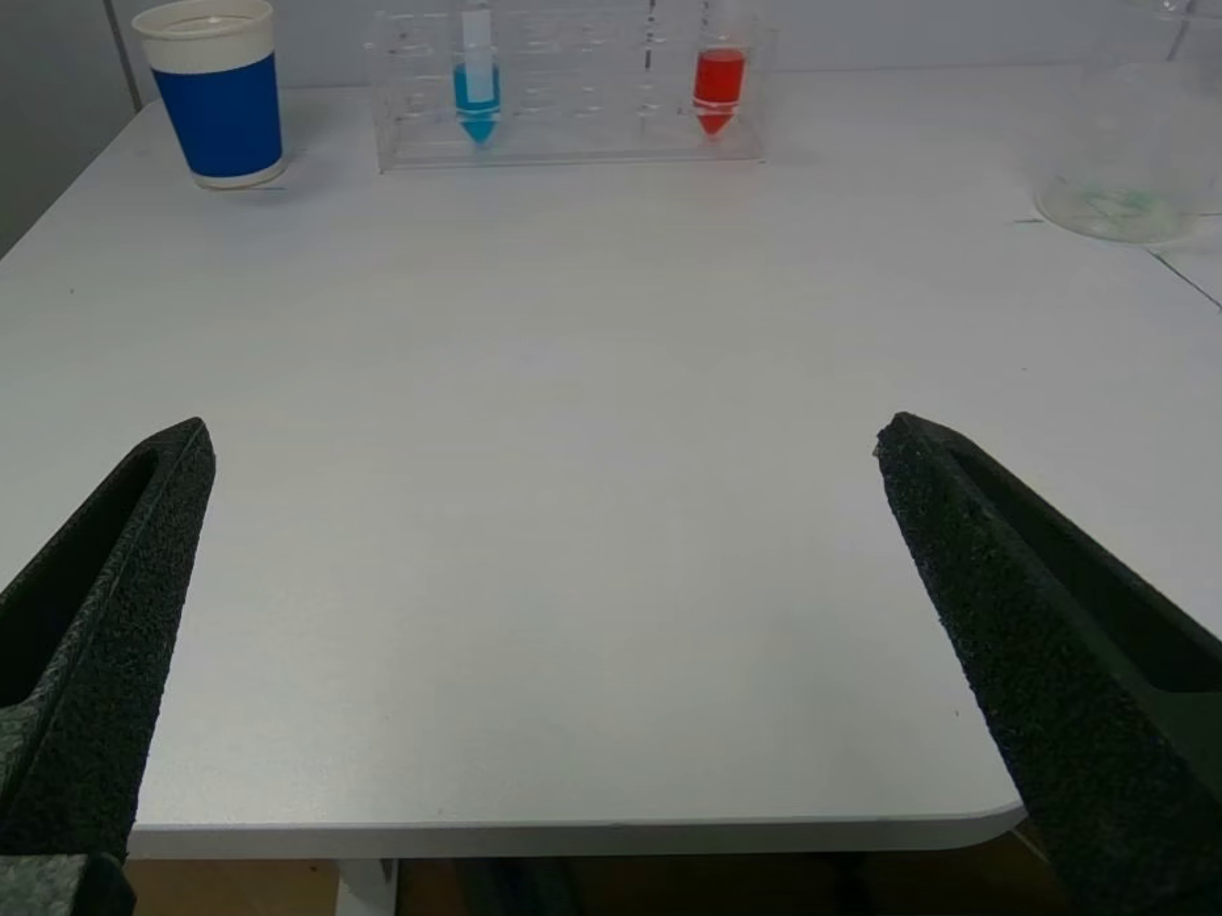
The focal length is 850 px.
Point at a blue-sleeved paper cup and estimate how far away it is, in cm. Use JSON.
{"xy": [220, 126], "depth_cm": 49.8}
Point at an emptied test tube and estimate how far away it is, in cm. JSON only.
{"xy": [477, 61], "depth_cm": 52.6}
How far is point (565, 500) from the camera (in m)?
0.31
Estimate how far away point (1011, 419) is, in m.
0.33
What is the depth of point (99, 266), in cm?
45.8
